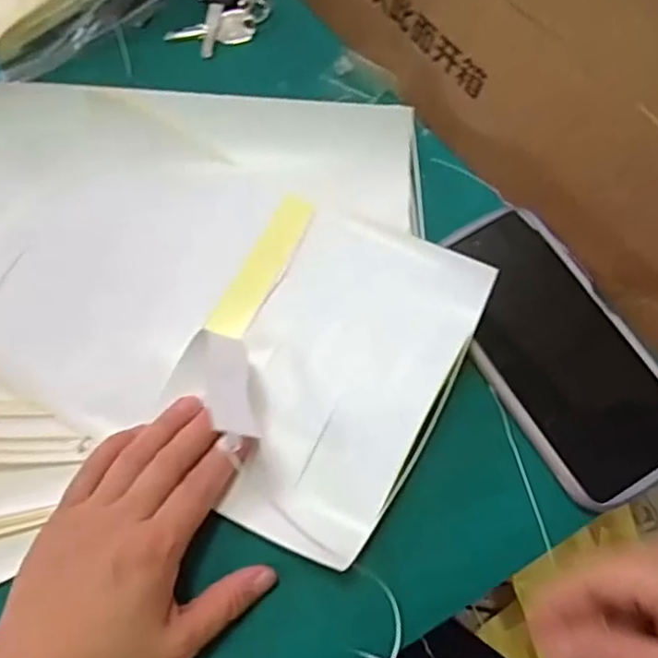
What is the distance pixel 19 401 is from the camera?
361mm

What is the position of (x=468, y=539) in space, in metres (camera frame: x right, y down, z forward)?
(0.073, 0.110, 0.344)

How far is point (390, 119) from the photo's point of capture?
0.411 metres

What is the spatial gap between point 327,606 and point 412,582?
0.045m

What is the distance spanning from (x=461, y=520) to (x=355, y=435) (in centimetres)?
7.3

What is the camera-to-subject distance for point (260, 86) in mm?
448

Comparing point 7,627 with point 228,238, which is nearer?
point 7,627

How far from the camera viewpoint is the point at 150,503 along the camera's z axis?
1.038 feet

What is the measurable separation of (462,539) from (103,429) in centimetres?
20.2

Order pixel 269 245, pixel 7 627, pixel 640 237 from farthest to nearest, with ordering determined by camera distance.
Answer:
1. pixel 269 245
2. pixel 640 237
3. pixel 7 627

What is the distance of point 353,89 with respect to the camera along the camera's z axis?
441 millimetres

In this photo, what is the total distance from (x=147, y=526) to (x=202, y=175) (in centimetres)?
21.9

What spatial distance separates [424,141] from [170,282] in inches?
7.35

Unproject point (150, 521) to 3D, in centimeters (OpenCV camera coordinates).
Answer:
(-8.4, 9.1, 31.0)

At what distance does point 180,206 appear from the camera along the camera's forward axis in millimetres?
414

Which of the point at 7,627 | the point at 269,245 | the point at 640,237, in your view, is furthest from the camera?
the point at 269,245

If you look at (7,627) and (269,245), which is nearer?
(7,627)

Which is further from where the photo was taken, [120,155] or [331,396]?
[120,155]

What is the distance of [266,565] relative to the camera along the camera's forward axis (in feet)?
1.097

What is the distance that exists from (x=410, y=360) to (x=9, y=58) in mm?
337

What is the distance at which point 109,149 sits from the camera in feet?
1.345

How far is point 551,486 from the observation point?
0.349 metres

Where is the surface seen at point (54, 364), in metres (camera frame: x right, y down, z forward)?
(-0.156, 0.020, 0.375)
